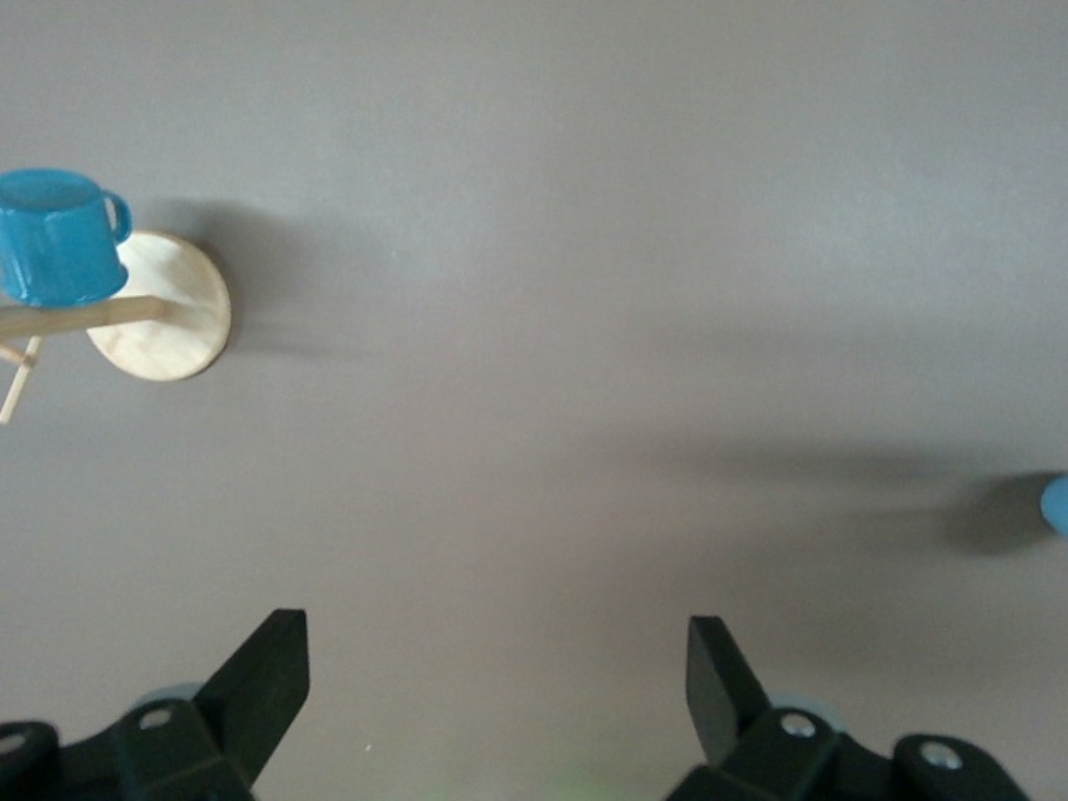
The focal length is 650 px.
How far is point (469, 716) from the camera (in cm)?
65.4
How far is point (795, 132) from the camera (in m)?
0.532
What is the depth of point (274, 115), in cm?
53.5
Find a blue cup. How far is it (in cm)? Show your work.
Pixel: (60, 237)
Endpoints: (65, 172), (65, 306)
Size in the image = 306 - 172 = 134 px
True size ≈ 8.9 cm
Distance from the camera = focal length * true size / size in the image = 650 * 8.9 / 134 = 43.2 cm
